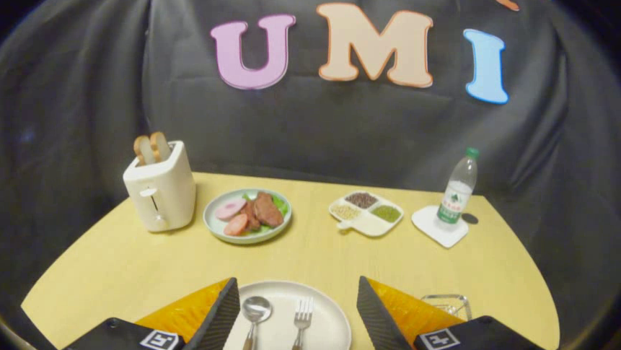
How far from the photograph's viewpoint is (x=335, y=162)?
0.778 metres

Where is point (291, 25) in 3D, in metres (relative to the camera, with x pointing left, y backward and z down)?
(0.055, -0.592, -0.536)

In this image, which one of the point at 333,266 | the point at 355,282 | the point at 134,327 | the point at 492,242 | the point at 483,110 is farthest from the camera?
the point at 483,110

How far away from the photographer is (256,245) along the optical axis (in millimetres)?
450

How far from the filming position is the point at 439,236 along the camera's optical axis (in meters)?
0.472

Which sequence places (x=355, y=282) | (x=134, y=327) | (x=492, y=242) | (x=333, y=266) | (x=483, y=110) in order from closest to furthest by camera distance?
(x=134, y=327)
(x=355, y=282)
(x=333, y=266)
(x=492, y=242)
(x=483, y=110)

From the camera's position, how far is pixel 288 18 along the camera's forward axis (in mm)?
579

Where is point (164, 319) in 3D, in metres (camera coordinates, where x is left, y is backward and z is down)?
(0.067, -0.072, 0.074)

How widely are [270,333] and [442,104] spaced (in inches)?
30.80

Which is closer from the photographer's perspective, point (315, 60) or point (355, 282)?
point (355, 282)

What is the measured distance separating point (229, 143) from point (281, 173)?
0.737ft

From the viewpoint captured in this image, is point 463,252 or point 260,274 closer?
point 260,274

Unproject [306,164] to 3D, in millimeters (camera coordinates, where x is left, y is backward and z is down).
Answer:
(12, -798, -40)

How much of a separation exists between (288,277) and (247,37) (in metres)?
0.776

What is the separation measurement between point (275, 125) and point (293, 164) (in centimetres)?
16.5

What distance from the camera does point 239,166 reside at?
836 mm

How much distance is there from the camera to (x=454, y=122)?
63.7cm

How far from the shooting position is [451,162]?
690 millimetres

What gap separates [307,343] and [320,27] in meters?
0.852

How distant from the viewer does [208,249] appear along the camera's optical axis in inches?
16.66

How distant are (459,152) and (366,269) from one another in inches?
21.90

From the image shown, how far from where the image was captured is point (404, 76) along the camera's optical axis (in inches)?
24.26
